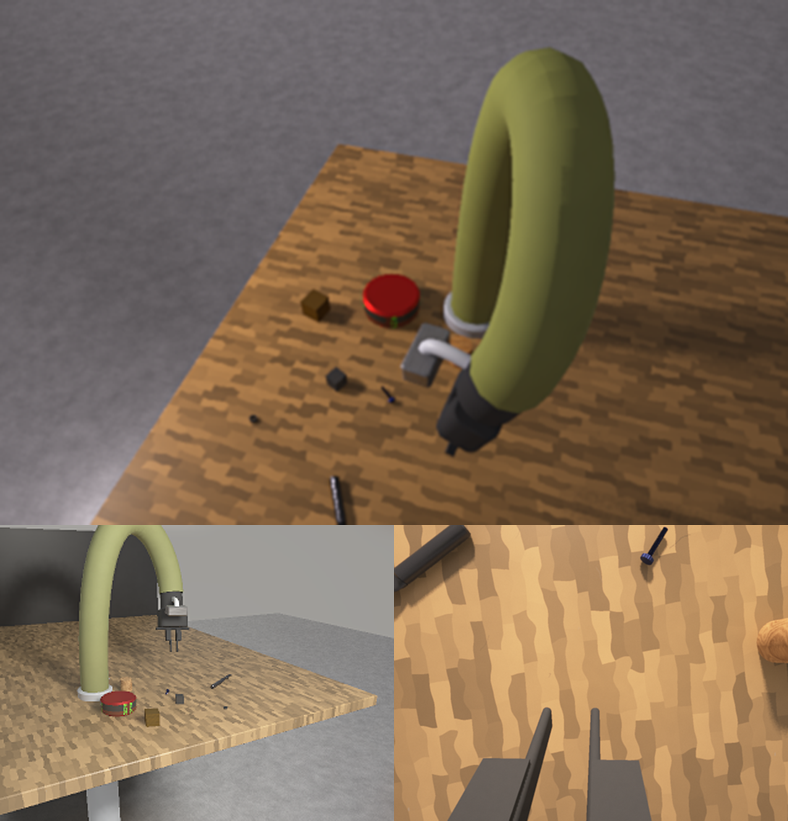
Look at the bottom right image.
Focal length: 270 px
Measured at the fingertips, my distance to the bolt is 131mm.
